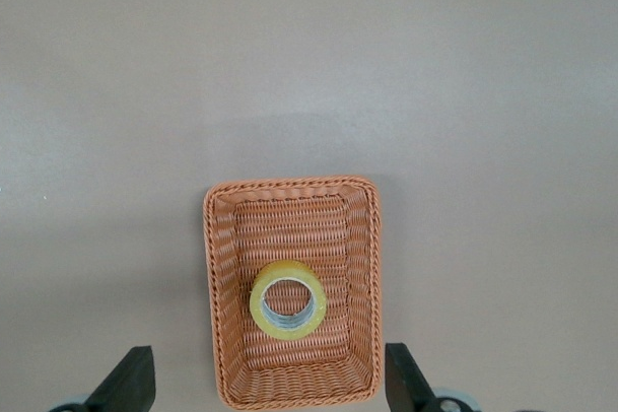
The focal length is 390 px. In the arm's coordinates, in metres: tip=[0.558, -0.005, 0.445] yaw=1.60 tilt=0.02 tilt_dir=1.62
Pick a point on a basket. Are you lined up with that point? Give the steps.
Basket: at (321, 221)
Spot straight below the gripper: (279, 214)
Offset right in the picture ≈ 0.063 m
Offset up in the picture ≈ -0.012 m
Picture right, in the arm's axes = (cos(yaw), sin(yaw)) = (cos(1.60), sin(1.60)) = (-0.029, 1.000)
Picture up, in the arm's axes = (-sin(yaw), cos(yaw)) = (-1.000, -0.029)
Move = offset right * picture right + offset up * picture up = 0.063 * (-0.029, 1.000) + (-0.012) * (-1.000, -0.029) = (0.010, 0.063) m
Target = tip + move = (0.558, -0.005) + (0.010, 0.063) = (0.568, 0.058) m
Distance to move = sqrt(0.010^2 + 0.063^2) = 0.064 m
Lined up (within 0.02 m)? 0.064 >= 0.02, so no
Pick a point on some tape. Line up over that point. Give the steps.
Tape: at (287, 328)
Spot straight below the gripper: (279, 214)
Offset right in the picture ≈ 0.009 m
Offset up in the picture ≈ -0.165 m
Picture right, in the arm's axes = (cos(yaw), sin(yaw)) = (cos(1.60), sin(1.60)) = (-0.029, 1.000)
Picture up, in the arm's axes = (-sin(yaw), cos(yaw)) = (-1.000, -0.029)
Move = offset right * picture right + offset up * picture up = 0.009 * (-0.029, 1.000) + (-0.165) * (-1.000, -0.029) = (0.165, 0.014) m
Target = tip + move = (0.558, -0.005) + (0.165, 0.014) = (0.723, 0.009) m
Distance to move = sqrt(0.165^2 + 0.014^2) = 0.166 m
Already lined up (within 0.02 m)? 0.166 >= 0.02, so no
